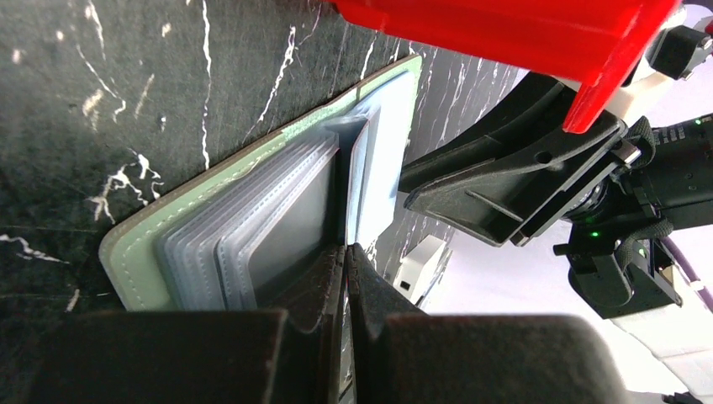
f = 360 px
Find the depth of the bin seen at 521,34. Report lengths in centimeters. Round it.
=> About 7 cm.
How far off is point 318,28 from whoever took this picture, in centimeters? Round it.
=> Estimated at 11 cm.
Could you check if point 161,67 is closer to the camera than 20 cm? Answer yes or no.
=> Yes.
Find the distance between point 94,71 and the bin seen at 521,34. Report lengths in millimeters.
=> The distance is about 79 mm.
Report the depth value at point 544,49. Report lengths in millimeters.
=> I'd say 70 mm.
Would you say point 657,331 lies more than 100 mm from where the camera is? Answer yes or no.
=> Yes.
